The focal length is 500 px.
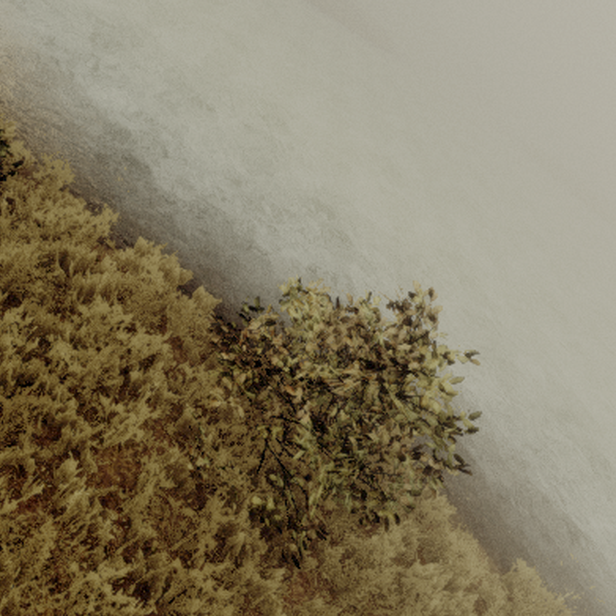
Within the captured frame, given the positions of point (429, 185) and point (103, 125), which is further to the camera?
point (429, 185)

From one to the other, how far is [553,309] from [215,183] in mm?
14571

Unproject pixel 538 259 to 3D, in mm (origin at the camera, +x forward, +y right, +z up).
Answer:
(24006, 10316, 2409)

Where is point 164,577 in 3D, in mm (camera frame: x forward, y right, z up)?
(4234, -1166, -2109)

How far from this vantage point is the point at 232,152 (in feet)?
36.7

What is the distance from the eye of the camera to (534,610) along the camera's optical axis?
6612mm

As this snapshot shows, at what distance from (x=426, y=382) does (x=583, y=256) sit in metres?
31.6

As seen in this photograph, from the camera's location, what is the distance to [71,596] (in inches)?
148

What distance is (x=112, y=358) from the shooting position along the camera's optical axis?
502cm

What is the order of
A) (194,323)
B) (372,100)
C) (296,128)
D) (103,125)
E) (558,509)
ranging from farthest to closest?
(372,100)
(296,128)
(558,509)
(103,125)
(194,323)

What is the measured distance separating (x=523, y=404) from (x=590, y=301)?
50.4 ft

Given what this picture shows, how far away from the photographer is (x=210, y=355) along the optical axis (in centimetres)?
633

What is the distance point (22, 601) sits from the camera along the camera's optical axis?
11.9 feet

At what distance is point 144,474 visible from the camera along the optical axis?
4508mm

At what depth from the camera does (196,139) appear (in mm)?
10453

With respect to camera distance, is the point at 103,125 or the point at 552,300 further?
the point at 552,300

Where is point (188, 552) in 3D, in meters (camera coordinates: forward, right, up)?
(4.77, -1.10, -2.16)

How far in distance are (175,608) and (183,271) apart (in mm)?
3892

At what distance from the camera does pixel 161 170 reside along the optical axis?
8.68 meters

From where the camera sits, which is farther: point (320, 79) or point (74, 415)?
point (320, 79)

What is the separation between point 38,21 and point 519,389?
1321 centimetres

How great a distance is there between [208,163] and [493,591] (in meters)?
8.32

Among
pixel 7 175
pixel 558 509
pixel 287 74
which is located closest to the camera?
pixel 7 175
